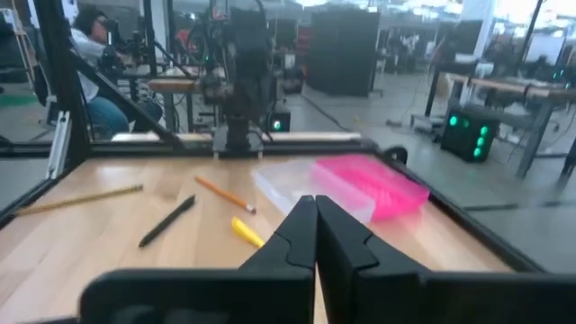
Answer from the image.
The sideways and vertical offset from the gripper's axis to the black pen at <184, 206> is 18.4cm to the left and 19.1cm down.
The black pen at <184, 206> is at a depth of 49.2cm.
